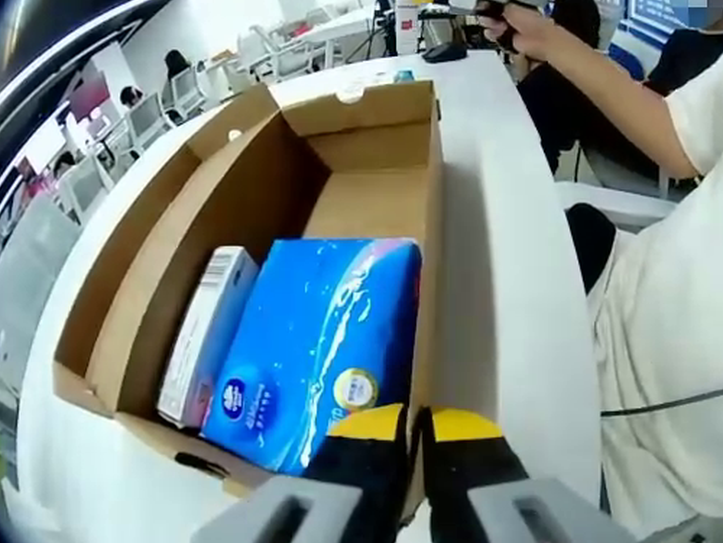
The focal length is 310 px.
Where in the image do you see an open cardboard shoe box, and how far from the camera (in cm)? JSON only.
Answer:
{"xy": [365, 110], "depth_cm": 25.3}

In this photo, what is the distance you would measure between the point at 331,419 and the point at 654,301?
0.26m

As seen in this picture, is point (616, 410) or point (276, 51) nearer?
point (616, 410)

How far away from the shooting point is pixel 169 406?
0.14 metres

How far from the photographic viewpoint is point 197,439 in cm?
13.3

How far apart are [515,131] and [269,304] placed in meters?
0.33

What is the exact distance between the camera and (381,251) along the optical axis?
16.8 centimetres

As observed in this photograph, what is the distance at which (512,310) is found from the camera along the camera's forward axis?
18.5 centimetres

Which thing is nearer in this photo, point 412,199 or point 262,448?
point 262,448

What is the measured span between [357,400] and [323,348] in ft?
0.10

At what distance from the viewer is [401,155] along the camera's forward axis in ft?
0.94

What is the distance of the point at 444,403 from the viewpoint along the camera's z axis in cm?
16.5

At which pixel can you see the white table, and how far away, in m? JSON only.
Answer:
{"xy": [503, 212], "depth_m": 0.236}

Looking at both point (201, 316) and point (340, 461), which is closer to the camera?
point (340, 461)

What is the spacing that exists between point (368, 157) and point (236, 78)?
4.41m

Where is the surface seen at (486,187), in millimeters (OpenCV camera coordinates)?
(114, -79, 258)

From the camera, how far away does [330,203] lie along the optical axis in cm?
29.5

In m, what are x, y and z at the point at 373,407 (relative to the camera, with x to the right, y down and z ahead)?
(0.004, 0.059, 0.124)

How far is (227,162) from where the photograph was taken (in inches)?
9.02

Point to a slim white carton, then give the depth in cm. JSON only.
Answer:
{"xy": [206, 335], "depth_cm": 16.1}

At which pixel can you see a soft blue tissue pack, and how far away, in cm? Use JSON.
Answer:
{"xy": [313, 349], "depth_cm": 14.2}
